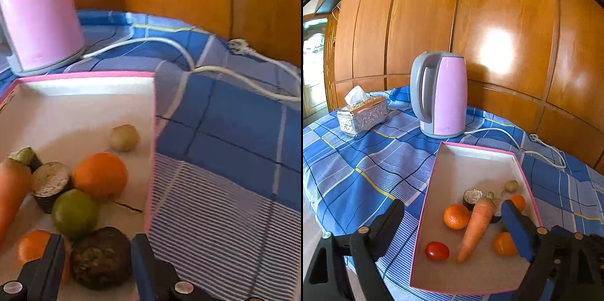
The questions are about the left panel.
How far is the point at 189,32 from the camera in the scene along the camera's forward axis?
0.426 m

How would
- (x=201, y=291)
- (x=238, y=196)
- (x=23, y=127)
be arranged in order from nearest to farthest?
(x=201, y=291), (x=238, y=196), (x=23, y=127)

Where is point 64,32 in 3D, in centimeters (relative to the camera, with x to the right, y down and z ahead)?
(-12.7, -19.3, 34.8)

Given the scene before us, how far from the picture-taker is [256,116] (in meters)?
0.280

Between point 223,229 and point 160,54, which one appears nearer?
point 223,229

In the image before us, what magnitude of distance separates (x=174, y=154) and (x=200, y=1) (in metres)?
0.338

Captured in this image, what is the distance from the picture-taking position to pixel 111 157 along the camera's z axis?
7.22 inches

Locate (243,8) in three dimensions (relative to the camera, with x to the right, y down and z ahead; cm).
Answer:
(18.5, -26.1, 38.1)

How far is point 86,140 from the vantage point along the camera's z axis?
0.245 metres

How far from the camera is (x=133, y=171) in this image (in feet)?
0.706

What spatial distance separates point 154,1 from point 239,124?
1.050ft

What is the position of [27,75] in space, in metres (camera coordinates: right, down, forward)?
(-0.196, -0.130, 0.360)

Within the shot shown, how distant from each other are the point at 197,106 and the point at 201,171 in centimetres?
10.1

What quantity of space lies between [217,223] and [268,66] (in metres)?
0.309

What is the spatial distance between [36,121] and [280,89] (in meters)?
0.342

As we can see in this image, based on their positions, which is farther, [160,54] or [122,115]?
[160,54]

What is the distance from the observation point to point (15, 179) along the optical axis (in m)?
0.154

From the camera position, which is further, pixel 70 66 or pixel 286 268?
pixel 70 66

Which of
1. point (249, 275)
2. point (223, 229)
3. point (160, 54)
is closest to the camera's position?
point (249, 275)

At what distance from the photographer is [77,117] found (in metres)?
0.270

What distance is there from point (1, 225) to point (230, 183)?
0.634 ft

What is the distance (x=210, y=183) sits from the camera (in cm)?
21.6

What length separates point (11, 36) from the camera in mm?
310
